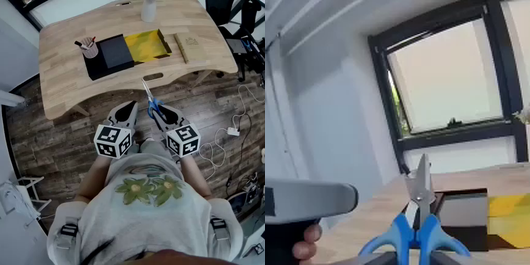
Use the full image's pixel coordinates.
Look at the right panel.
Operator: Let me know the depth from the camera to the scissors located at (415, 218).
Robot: 0.121 m
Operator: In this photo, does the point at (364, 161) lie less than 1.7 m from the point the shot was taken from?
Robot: yep
